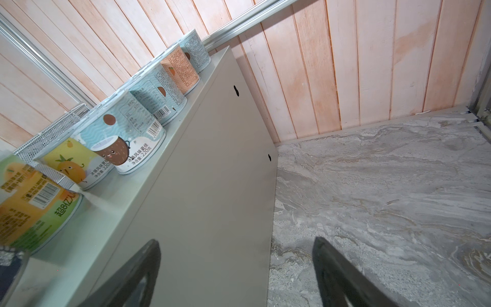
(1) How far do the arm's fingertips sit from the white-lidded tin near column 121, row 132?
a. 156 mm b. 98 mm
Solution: a
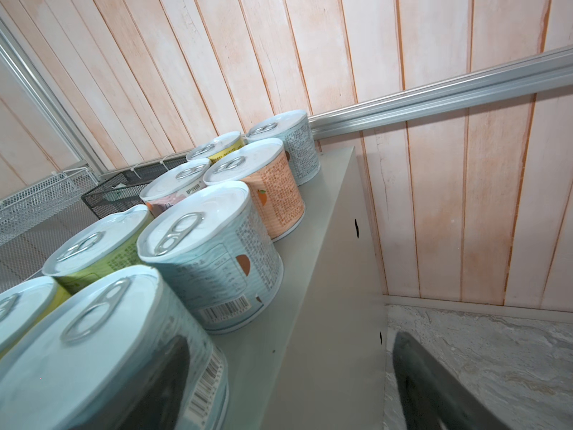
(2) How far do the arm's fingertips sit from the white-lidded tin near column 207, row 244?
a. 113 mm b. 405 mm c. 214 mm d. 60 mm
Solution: d
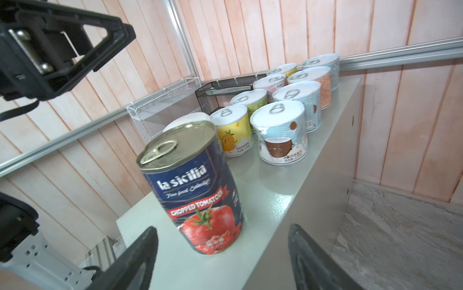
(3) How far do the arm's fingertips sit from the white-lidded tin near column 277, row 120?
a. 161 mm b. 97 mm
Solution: a
